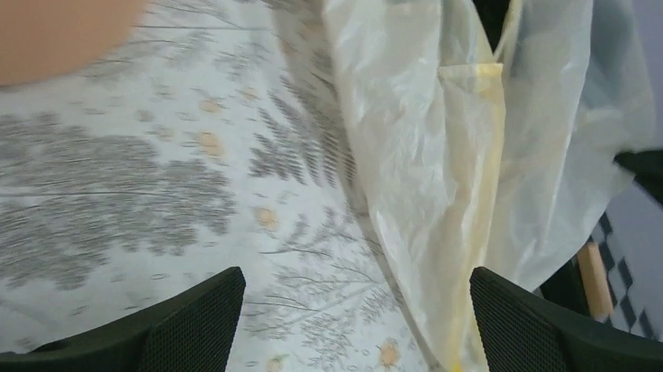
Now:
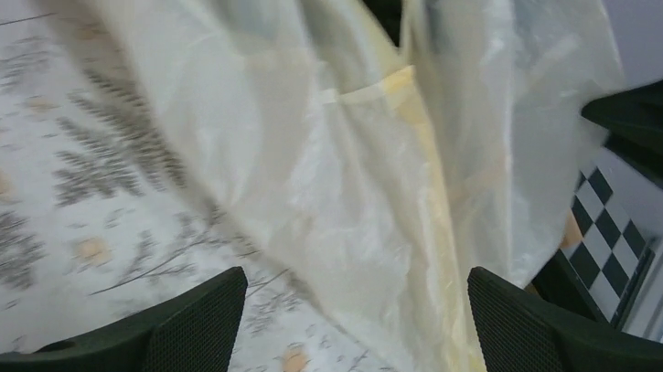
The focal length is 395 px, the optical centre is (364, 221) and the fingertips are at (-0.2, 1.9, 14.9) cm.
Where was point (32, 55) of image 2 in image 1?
[252, 56]
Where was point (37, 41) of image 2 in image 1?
[257, 47]
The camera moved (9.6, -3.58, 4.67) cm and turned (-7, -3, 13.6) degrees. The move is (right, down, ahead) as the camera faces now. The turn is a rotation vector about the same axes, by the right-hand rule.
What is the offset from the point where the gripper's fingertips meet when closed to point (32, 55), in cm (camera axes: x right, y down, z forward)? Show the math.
In image 1: (252, 56)
Lens distortion: small
Corrected for the turn = (252, 56) rotated by (7, 3, -13.6) degrees = (226, 30)
Shift in x = 226 − 32 = 194 px
Pixels from centre = 226 − 364 = -138 px
Depth = (focal length × move right − pixels from centre × move ahead) ÷ shift = (395 × 9.6 − (-138) × 4.67) ÷ 194 = (3792 − (-644.46)) ÷ 194 = 4436.46 ÷ 194 = 22.9 cm
Right of the camera ≈ -19.5 cm
Down from the camera ≈ -9.8 cm
Offset = (right, down, depth) − fingertips = (-19.5, -9.8, 22.9) − (-0.2, 1.9, 14.9) = (-19.3, -11.7, 8.0) cm
Between the fingers? no
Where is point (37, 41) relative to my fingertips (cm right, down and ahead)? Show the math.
In image 1: (257, 47)
Lens distortion: small
Corrected for the turn = (257, 47) rotated by (7, 3, -13.6) degrees = (228, 19)
Shift in x = 228 − 37 = 191 px
Pixels from centre = 228 − 364 = -136 px
Depth = (focal length × move right − pixels from centre × move ahead) ÷ shift = (395 × 9.6 − (-136) × 4.67) ÷ 191 = (3792 − (-635.12)) ÷ 191 = 4427.12 ÷ 191 = 23.2 cm
Right of the camera ≈ -19.5 cm
Down from the camera ≈ -10.7 cm
Offset = (right, down, depth) − fingertips = (-19.5, -10.7, 23.2) − (-0.2, 1.9, 14.9) = (-19.3, -12.6, 8.3) cm
Between the fingers? no
